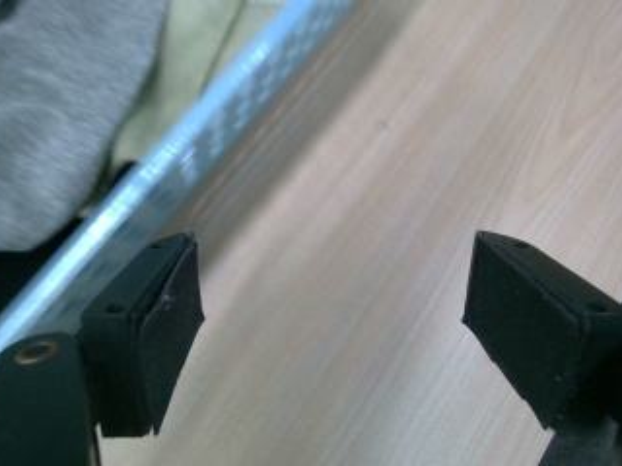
Ranking the blue basket at column 173, row 166 and the grey sock at column 18, row 117 by depth, the farther comes out as the grey sock.
Ranking the spot at column 241, row 133 and the spot at column 564, row 362 by depth, the farther comes out as the spot at column 241, row 133.
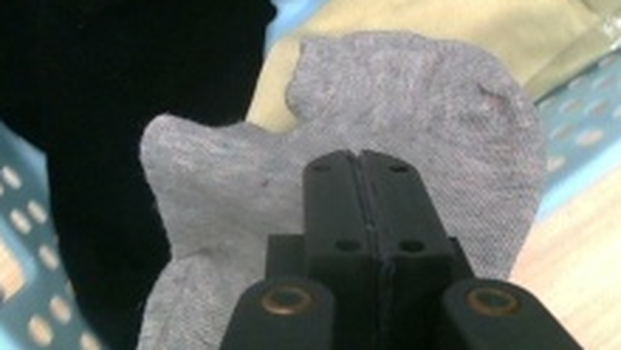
Ranking the spot at column 534, row 345 and the black sock at column 108, row 9 by depth, the farther comes out as the black sock at column 108, row 9.
Ranking the spot at column 55, row 38 and the spot at column 342, row 261 by depth, the farther comes out as the spot at column 55, row 38.
